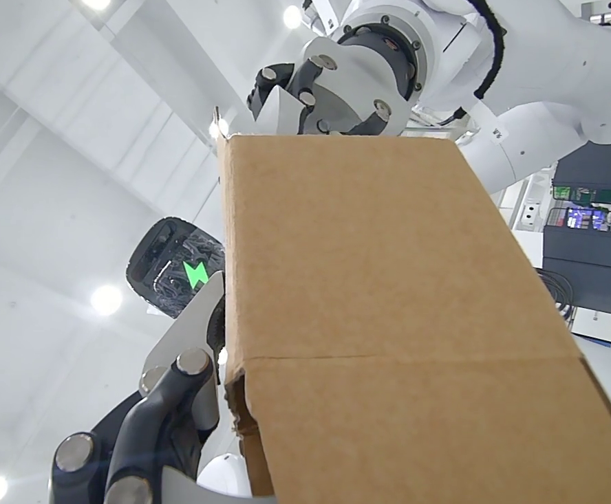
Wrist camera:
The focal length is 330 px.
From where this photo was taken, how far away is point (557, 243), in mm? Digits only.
4951
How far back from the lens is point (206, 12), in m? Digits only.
3.760
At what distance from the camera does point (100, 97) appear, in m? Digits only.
2.904
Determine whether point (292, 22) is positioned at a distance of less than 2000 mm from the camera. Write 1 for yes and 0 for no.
0
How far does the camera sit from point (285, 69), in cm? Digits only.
17.9
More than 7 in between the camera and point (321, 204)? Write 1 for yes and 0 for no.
0
